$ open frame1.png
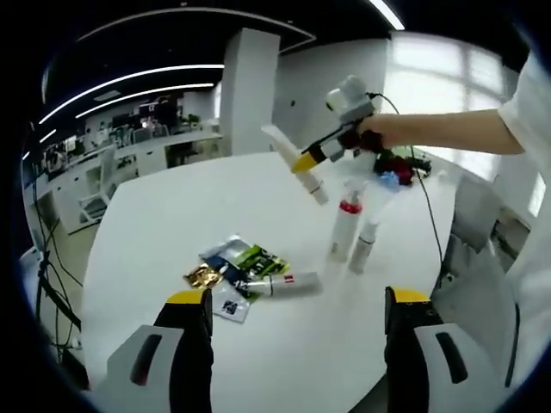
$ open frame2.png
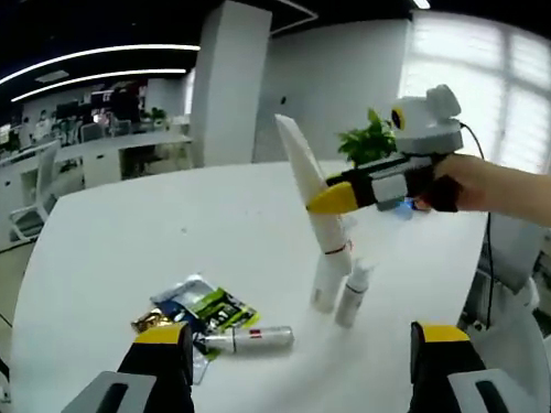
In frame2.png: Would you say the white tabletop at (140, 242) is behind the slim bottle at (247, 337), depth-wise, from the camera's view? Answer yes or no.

Yes

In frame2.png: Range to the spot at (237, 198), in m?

Approximately 0.797 m

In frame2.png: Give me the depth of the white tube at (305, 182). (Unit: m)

Approximately 0.235 m

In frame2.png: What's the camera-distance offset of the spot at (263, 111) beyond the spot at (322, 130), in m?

Approximately 0.691 m

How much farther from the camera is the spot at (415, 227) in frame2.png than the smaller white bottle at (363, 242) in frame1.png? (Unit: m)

0.414 m

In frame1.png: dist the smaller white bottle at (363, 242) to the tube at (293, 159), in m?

Approximately 0.197 m

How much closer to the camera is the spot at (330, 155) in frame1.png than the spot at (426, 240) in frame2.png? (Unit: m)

0.353 m

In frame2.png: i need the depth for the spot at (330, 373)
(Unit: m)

Approximately 0.249 m

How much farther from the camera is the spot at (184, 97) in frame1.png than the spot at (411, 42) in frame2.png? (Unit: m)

2.307 m

